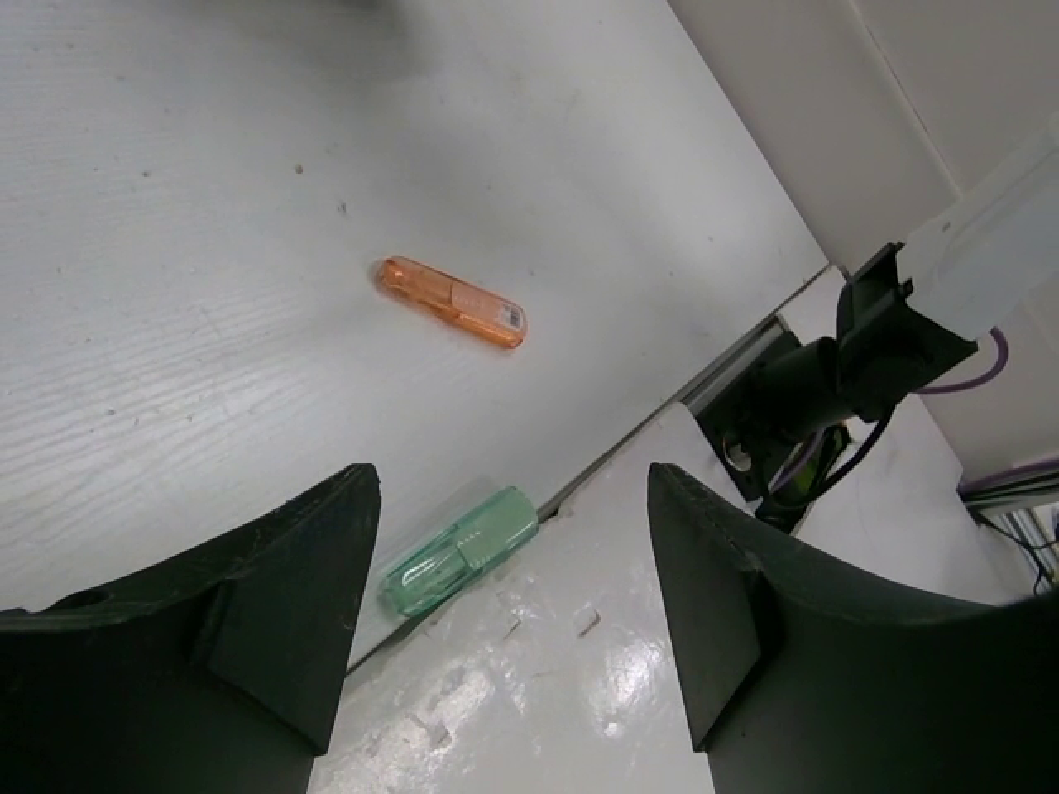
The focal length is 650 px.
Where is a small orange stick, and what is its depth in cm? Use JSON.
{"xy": [450, 301], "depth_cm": 33.4}
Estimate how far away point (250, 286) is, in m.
0.277
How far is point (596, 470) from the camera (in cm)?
36.6
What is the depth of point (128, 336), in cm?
23.9
